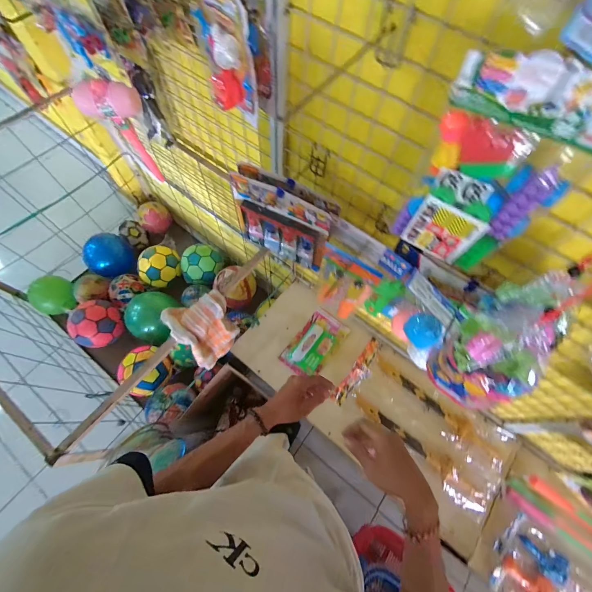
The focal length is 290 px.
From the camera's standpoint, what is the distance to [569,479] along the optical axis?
0.73 m

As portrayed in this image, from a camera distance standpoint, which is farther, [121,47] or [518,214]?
[121,47]

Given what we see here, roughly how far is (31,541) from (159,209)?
159.6 cm

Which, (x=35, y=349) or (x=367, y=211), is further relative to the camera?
(x=35, y=349)

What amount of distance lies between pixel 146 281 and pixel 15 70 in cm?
98.0

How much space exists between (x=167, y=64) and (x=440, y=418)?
4.202 feet

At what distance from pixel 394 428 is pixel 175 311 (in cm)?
78.7

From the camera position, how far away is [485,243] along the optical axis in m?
0.42

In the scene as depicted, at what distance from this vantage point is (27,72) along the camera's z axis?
1.21 metres

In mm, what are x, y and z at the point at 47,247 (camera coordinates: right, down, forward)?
(-1178, -228, 1366)

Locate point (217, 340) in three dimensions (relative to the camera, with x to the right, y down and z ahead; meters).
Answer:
(-0.212, 0.120, 0.777)

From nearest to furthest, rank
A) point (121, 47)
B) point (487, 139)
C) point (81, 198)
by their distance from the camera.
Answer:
point (487, 139)
point (121, 47)
point (81, 198)

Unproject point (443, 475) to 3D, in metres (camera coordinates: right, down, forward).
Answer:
(0.453, 0.550, 0.882)

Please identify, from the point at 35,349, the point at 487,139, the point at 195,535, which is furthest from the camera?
the point at 35,349

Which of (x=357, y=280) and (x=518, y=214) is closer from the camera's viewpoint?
(x=518, y=214)

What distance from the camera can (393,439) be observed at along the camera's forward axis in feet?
1.41

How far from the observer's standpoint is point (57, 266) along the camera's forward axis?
4.743 ft

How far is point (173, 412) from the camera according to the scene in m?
1.08

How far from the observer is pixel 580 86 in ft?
0.88

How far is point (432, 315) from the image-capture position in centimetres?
57.6

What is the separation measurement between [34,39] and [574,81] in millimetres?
1503

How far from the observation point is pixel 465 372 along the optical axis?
407 millimetres

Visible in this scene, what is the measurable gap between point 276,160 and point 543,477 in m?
1.23
